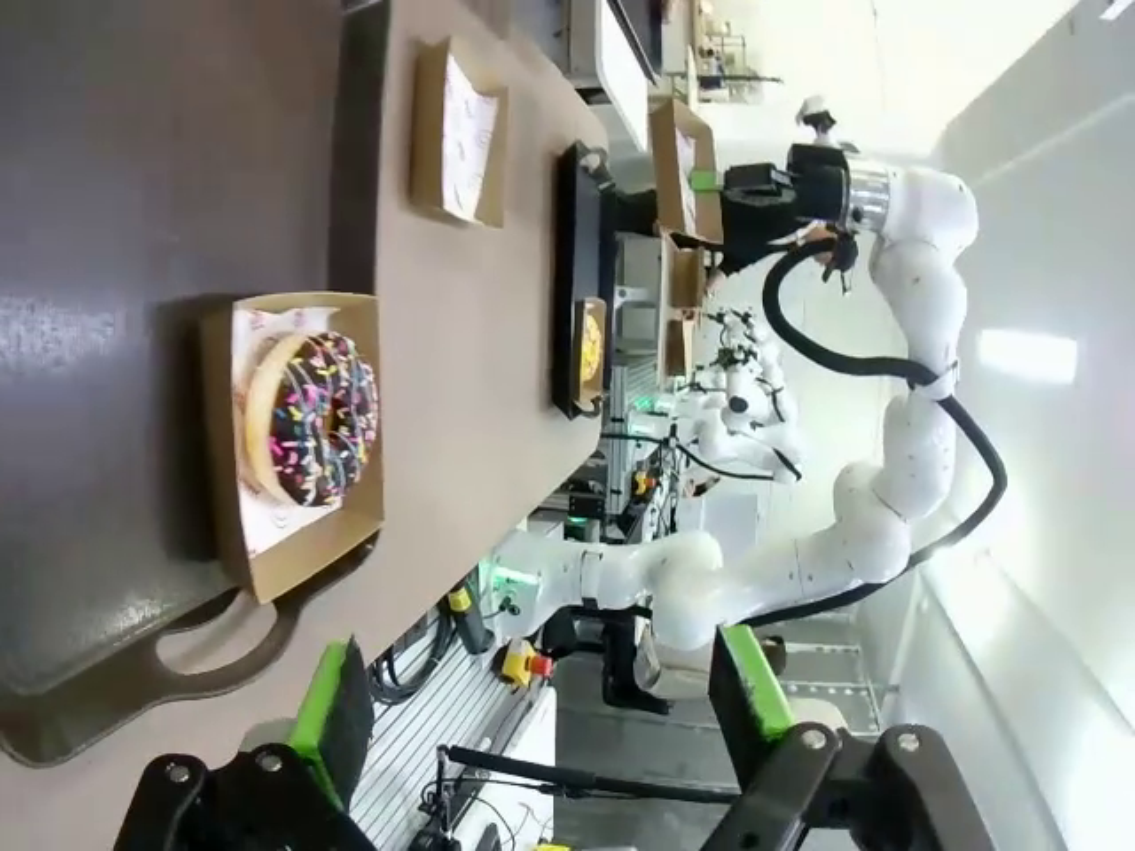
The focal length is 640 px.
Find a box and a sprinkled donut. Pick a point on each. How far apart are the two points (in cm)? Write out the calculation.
Box: pixel (273, 571), depth ~ 31.1 cm
Sprinkled donut: pixel (313, 394), depth ~ 31.0 cm
Difference in the image plane ~ 9.6 cm
Depth difference = 31.1 - 31.0 = 0.1 cm
Total distance = sqrt(difference in the image plane**2 + depth difference**2) = sqrt(9.6**2 + 0.1**2) = 9.6 cm
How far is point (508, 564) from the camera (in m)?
1.09
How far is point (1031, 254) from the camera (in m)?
2.42
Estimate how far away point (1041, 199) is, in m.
2.26
